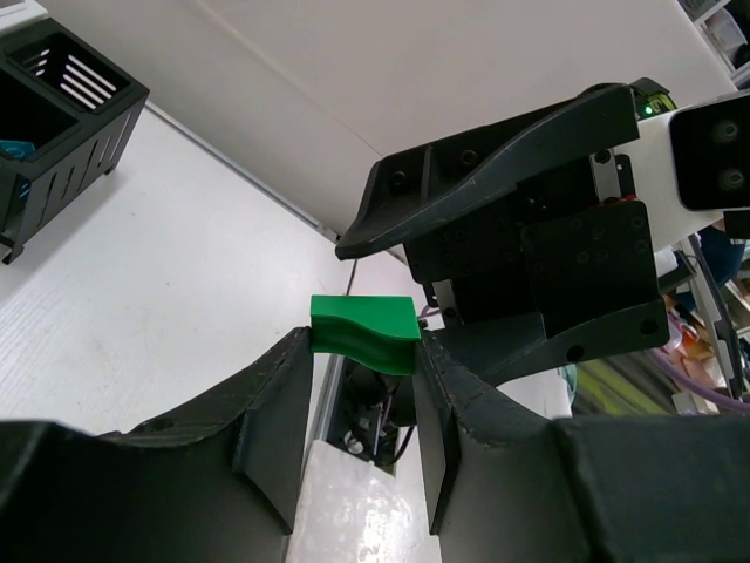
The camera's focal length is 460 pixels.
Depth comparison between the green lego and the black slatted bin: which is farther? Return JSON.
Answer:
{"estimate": "black slatted bin"}
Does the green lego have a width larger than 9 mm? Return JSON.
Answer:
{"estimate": true}
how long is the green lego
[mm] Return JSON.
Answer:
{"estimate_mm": 33}
